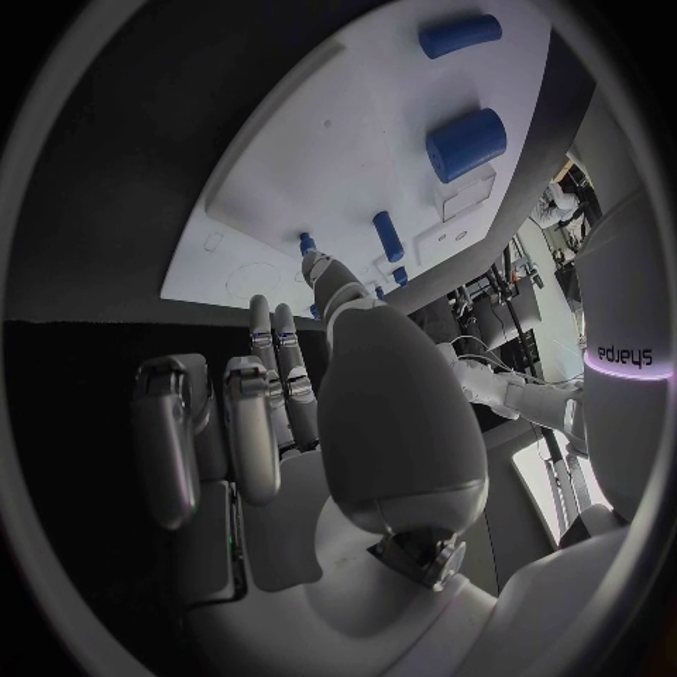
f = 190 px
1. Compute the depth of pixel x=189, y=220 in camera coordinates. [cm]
About 9.8 cm.
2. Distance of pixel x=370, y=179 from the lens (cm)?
About 11.8 cm.
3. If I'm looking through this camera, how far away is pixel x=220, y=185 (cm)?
About 8.1 cm.
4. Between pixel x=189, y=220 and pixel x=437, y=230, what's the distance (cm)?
About 27.6 cm.
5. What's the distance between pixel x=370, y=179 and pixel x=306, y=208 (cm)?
About 5.0 cm.
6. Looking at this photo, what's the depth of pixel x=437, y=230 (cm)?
About 22.0 cm.
